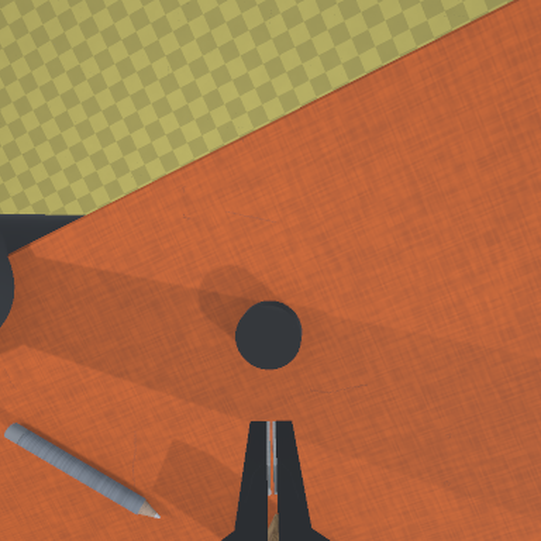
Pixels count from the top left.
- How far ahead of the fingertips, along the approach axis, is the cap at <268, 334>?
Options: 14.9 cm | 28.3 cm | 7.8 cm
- 7.8 cm
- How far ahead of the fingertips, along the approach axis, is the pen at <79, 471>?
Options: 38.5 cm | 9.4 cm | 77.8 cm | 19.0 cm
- 9.4 cm
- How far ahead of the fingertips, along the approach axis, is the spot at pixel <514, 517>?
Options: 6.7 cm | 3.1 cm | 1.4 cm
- 6.7 cm
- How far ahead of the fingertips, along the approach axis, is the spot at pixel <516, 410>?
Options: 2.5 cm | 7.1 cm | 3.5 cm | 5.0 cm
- 7.1 cm
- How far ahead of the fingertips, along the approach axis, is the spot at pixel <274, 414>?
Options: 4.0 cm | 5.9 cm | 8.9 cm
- 8.9 cm
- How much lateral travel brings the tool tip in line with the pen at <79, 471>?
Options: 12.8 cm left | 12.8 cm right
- 12.8 cm left
